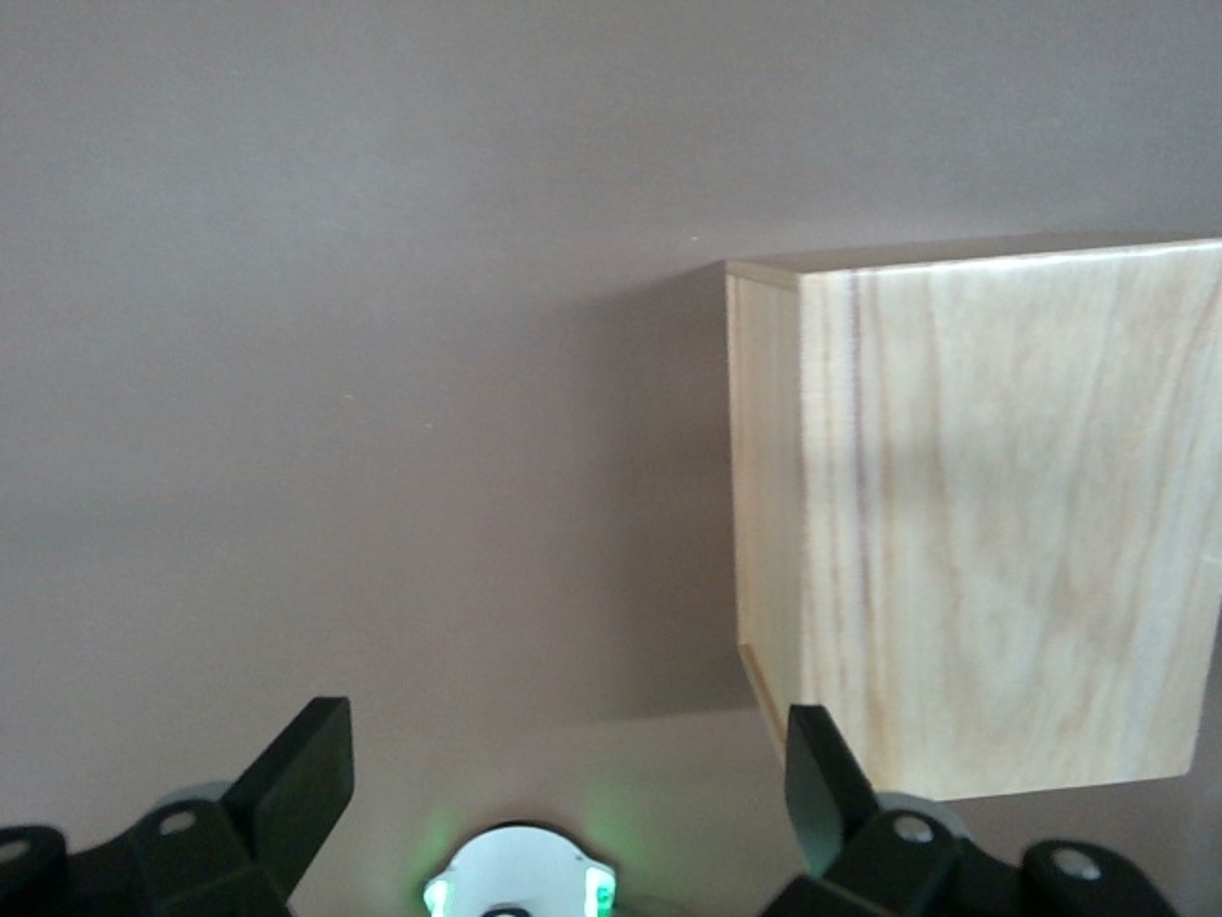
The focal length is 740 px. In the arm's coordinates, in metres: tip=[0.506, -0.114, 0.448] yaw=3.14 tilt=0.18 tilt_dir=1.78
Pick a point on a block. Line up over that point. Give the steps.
Block: at (978, 428)
Going straight down, the gripper lands at: (581, 398)
Offset right in the picture ≈ 0.218 m
Offset up in the picture ≈ 0.012 m (as if seen from straight overhead; perspective puts the point's pixel below the landing spot)
Picture right, in the arm's axes = (cos(yaw), sin(yaw)) = (cos(3.14), sin(3.14)) = (-1.000, 0.002)
Picture up, in the arm's axes = (-sin(yaw), cos(yaw)) = (-0.002, -1.000)
Move = offset right × picture right + offset up × picture up = 0.218 × (-1.000, 0.002) + 0.012 × (-0.002, -1.000) = (-0.218, -0.012) m
New position = tip + move = (0.506, -0.114) + (-0.218, -0.012) = (0.288, -0.126) m
Length of the move = √((-0.218)² + (-0.012)²) = 0.218 m
Lined up before moving (within 0.02 m)? 0.218 ≥ 0.02, so no
